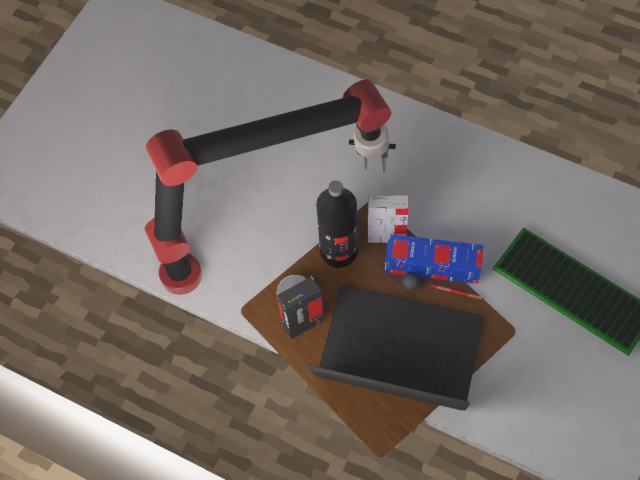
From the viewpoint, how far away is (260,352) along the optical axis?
3.08 m

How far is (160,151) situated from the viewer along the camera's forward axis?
1.98 m

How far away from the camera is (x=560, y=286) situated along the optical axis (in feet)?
7.79

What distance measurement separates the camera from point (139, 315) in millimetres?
3148

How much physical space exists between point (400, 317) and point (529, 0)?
5.598ft

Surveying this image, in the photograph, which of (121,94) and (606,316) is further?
(121,94)

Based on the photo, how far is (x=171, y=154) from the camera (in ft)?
6.46

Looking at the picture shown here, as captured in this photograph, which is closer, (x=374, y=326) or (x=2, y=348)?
(x=374, y=326)

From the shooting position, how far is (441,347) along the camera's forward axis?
232.1cm

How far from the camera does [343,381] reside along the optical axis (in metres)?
2.25

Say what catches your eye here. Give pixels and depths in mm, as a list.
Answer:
- ball [411,281]: 2364 mm

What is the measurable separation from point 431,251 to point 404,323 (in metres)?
0.17

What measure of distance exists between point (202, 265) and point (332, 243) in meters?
0.34

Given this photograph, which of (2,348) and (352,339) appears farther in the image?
(2,348)

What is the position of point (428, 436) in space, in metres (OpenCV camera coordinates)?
(0.308, 0.558, 2.951)

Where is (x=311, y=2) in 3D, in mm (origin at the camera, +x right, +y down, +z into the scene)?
(-30, -834, 3651)

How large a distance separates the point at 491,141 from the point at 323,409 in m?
0.94

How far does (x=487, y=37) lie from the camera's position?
11.667 ft
